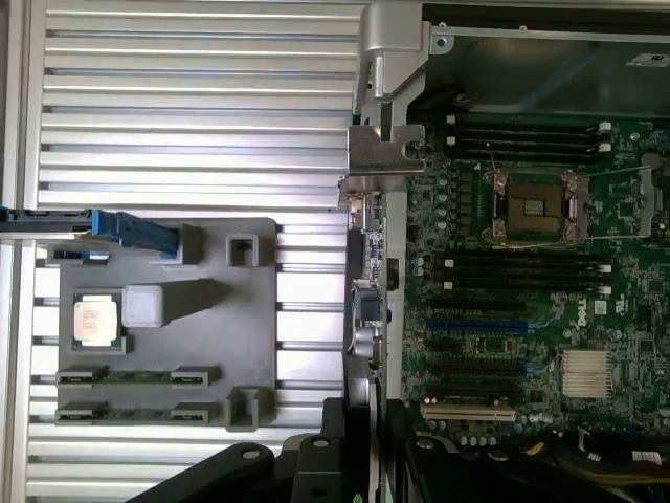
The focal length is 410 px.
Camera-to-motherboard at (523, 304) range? 15.4 in.
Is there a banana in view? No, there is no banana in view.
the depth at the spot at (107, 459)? 16.3 in.
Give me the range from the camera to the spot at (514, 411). 15.0 in.
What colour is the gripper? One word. Black
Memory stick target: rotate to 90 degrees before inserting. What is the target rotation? The target rotation is 90 degrees.
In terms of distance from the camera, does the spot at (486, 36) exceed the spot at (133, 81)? No.
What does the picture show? An open computer case with a green circuit board sits beside a grey tray of computer parts on a ridged metal surface, with a black gripper at the bottom edge.
